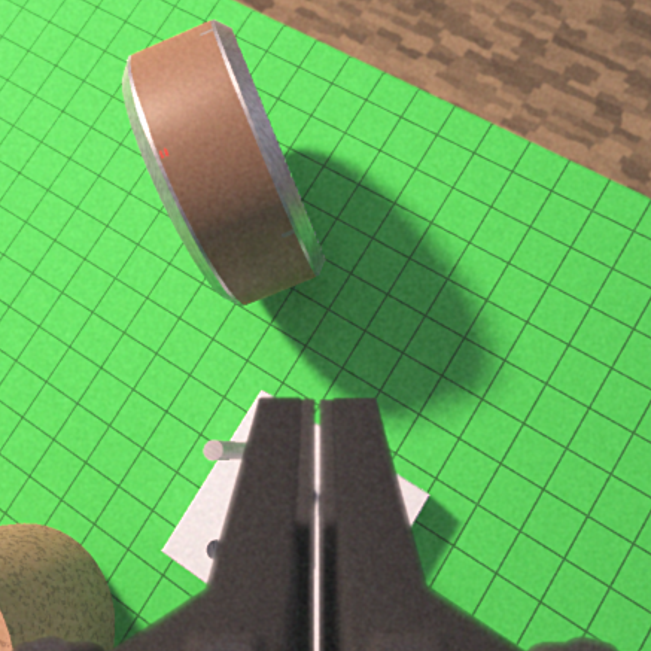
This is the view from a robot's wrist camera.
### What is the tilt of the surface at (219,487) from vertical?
90 deg

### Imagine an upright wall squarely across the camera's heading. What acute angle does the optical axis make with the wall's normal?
76 deg

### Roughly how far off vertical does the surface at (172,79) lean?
80 deg

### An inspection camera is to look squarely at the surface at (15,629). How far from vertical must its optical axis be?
89 deg

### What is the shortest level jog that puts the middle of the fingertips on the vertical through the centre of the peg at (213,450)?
3 centimetres

